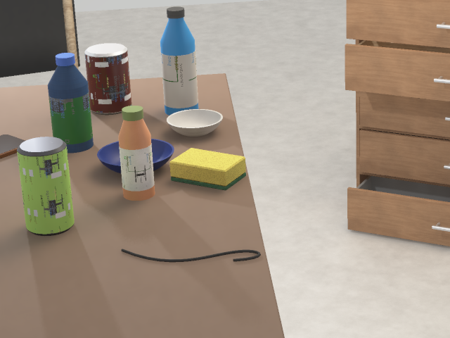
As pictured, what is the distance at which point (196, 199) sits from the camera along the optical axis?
5.618 feet

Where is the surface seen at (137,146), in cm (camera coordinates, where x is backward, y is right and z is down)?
(-168.8, -12.4, -3.1)

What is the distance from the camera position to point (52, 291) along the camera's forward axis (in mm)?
1469

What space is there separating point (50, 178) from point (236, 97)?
330.9cm

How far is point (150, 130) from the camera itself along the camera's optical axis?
6.531 feet

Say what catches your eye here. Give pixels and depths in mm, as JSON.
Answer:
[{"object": "sponge", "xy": [207, 168], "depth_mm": 1740}, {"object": "bottle", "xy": [70, 105], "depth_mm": 1880}]

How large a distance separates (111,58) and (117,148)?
232 mm

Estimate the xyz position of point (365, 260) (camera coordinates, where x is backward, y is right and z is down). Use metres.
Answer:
(-3.444, 0.405, 0.265)

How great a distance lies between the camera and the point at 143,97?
2155mm

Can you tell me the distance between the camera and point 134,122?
5.525ft

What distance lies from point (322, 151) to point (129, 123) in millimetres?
2629

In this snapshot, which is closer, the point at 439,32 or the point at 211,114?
the point at 211,114

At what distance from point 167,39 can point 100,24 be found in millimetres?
4099

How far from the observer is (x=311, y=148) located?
14.107ft

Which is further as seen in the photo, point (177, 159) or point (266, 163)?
point (266, 163)

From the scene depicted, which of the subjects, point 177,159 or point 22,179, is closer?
point 22,179

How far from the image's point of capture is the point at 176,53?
2.01 metres

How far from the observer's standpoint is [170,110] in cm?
205.2
